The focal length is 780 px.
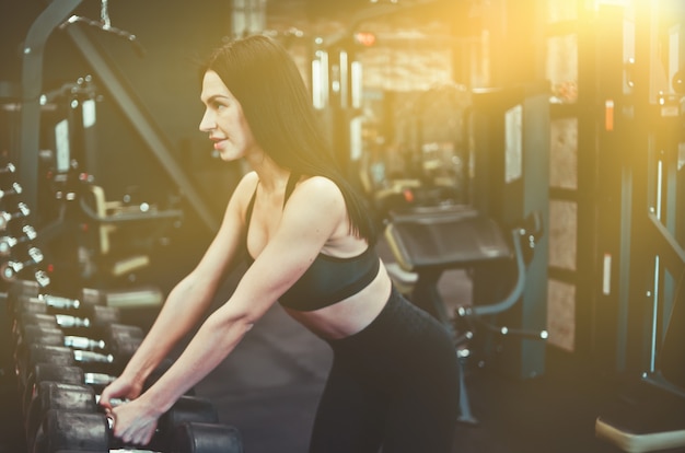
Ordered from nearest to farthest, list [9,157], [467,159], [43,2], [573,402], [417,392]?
[417,392]
[573,402]
[467,159]
[9,157]
[43,2]

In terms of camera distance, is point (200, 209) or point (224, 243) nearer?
point (224, 243)

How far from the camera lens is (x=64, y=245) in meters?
5.82

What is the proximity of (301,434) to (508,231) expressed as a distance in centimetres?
129

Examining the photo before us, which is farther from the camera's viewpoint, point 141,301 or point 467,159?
point 141,301

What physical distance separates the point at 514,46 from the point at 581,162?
626 millimetres

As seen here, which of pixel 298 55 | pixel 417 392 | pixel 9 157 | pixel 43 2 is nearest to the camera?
pixel 417 392

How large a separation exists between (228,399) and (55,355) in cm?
150

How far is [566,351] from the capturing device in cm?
385

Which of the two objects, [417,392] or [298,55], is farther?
[298,55]

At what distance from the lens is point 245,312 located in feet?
4.52

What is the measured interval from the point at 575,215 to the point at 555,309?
499mm

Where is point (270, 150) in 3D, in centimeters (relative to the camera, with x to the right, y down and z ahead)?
(-13, -14, 143)

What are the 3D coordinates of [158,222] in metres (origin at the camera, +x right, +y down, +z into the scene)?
(-1.81, -0.04, 7.64)

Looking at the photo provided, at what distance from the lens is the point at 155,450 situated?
1755 millimetres

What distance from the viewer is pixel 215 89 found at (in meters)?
1.41

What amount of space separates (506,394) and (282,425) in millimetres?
1005

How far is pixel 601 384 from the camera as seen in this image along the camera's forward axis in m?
3.46

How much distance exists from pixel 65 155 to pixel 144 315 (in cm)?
126

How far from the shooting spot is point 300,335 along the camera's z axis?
4.60 metres

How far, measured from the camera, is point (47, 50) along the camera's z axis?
8.64 m

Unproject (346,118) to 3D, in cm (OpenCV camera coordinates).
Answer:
(4, -125, 906)

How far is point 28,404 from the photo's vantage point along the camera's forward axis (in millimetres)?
1791
